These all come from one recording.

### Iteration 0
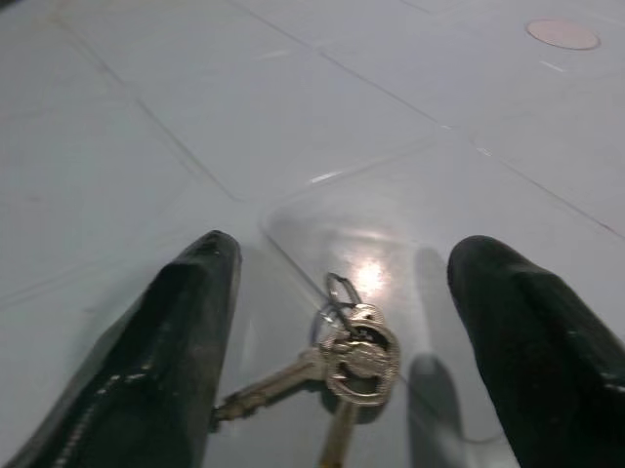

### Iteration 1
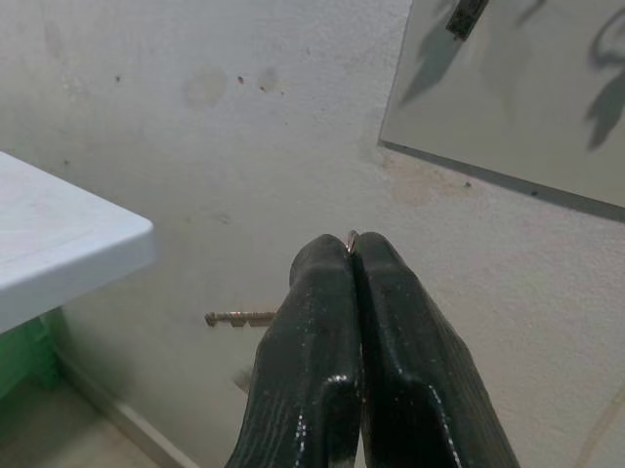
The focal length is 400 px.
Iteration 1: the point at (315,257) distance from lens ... 83 millimetres
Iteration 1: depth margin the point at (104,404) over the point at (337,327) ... 884 millimetres
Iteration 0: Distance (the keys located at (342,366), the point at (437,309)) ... 35 millimetres
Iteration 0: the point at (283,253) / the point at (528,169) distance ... 113 millimetres
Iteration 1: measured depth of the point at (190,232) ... 587 millimetres
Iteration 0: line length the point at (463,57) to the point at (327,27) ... 88 millimetres
